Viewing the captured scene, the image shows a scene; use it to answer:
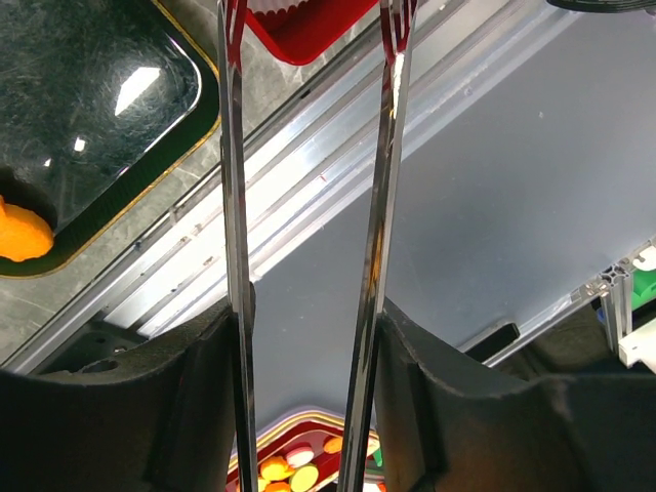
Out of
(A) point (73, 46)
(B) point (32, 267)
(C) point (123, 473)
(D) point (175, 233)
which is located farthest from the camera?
(D) point (175, 233)

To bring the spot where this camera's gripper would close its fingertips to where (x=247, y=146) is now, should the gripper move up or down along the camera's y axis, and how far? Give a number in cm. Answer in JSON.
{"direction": "up", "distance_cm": 8.5}

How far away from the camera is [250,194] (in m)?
0.287

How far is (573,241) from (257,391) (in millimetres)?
415

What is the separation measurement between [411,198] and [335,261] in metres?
0.086

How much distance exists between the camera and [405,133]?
0.297 meters

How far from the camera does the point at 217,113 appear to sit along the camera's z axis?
0.722 feet

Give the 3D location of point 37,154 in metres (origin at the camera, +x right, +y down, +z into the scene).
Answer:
(-0.160, -0.052, 0.219)

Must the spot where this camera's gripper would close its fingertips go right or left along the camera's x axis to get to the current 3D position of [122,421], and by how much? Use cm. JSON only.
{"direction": "left", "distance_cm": 2.3}

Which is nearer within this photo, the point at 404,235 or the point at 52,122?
the point at 52,122

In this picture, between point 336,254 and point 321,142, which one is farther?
point 336,254

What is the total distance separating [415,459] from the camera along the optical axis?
2.72 inches

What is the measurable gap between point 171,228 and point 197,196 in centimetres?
3.2

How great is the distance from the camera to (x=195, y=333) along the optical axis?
0.316 feet

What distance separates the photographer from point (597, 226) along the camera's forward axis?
1.567ft

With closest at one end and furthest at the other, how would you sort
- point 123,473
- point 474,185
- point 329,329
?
point 123,473, point 474,185, point 329,329

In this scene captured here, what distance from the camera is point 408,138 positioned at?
300mm

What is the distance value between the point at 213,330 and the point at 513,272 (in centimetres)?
45.4

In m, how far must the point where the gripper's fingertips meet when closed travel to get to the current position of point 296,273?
0.204

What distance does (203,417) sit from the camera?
0.090 metres

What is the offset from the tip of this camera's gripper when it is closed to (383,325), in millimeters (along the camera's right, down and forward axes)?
(21, 3, -41)

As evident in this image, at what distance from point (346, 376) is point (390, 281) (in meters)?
0.166

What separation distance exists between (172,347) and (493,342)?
561 mm

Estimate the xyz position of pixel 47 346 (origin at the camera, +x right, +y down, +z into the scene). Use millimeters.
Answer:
(-221, 78, 314)

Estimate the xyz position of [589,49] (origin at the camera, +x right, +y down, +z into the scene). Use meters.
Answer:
(0.201, -0.152, 0.303)

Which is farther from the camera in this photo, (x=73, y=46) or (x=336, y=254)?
(x=336, y=254)

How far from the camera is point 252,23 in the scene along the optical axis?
161mm
